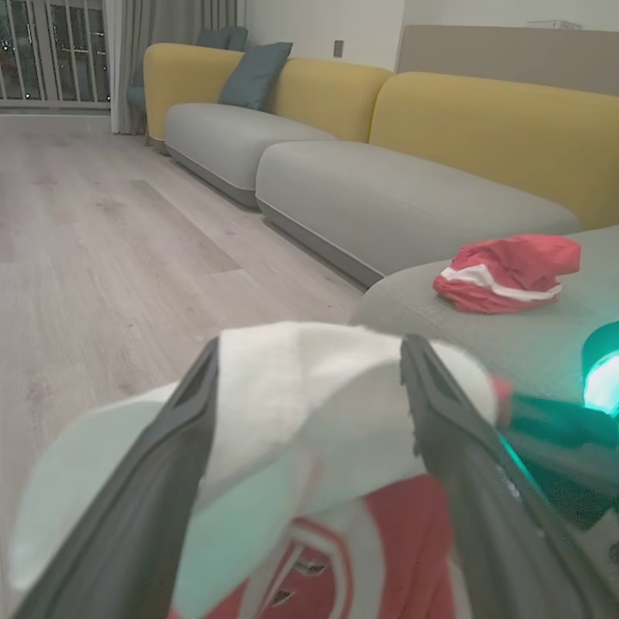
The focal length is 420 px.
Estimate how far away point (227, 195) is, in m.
2.15
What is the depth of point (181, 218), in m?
1.89
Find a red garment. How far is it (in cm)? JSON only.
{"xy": [499, 280], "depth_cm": 61.3}
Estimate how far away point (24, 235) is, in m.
1.55
